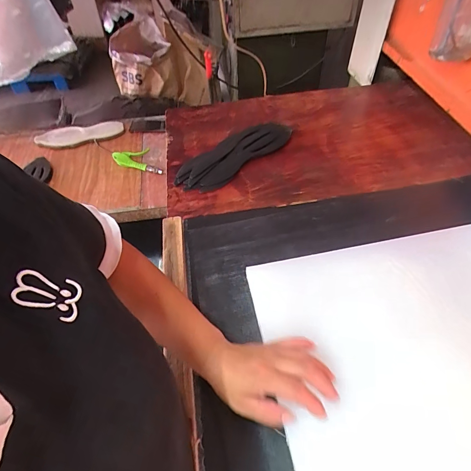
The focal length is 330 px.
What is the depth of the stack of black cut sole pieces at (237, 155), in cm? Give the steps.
Opposite edges: (183, 187), (286, 125)
True size ~ 25.8 cm
Apparent size = sqrt((286 - 183)**2 + (187 - 125)**2) = 120 px
Distance from the camera = focal length * true size / apparent size = 330 * 25.8 / 120 = 71.0 cm
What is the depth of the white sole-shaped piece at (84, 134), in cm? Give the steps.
Opposite edges: (34, 142), (124, 128)
True size ~ 32.1 cm
Apparent size = sqrt((124 - 34)**2 + (142 - 128)**2) = 91 px
Distance from the camera = focal length * true size / apparent size = 330 * 32.1 / 91 = 116.4 cm
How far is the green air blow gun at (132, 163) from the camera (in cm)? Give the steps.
Opposite edges: (114, 161), (162, 169)
True size ~ 15.6 cm
Apparent size = sqrt((162 - 114)**2 + (169 - 161)**2) = 49 px
Distance from the camera = focal length * true size / apparent size = 330 * 15.6 / 49 = 105.1 cm
